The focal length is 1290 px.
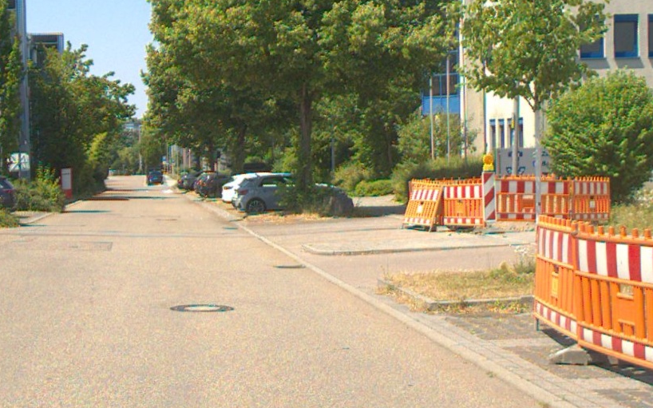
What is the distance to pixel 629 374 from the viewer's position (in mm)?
10457

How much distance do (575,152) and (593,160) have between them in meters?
0.50

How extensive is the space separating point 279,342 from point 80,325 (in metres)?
2.69

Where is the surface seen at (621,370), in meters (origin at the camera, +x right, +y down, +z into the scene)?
(2.37, 1.27, 10.65)

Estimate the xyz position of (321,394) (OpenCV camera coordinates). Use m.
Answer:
(-0.04, 1.35, 9.67)

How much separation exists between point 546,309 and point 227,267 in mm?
10888

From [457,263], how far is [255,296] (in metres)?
5.43

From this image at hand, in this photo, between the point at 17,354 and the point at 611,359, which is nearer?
the point at 611,359

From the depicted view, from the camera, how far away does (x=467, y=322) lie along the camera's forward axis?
14180 mm

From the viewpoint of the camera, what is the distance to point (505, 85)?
56.2 feet

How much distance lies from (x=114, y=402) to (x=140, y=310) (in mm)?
6468

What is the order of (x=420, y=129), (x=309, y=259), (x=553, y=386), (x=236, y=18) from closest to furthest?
(x=553, y=386)
(x=309, y=259)
(x=236, y=18)
(x=420, y=129)

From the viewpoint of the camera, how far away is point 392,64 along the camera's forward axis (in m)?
40.6

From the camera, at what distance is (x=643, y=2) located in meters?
47.1

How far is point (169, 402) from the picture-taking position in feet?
30.4

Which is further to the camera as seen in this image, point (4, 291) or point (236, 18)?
point (236, 18)

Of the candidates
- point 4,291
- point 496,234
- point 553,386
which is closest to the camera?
point 553,386

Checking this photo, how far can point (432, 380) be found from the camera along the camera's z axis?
10.3 m

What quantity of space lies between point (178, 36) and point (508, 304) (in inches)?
1095

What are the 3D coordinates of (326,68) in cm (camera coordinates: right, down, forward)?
(-2, -396, 3962)

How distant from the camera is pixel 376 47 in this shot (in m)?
39.9

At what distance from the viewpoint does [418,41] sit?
39.3m

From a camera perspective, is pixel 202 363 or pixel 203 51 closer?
pixel 202 363
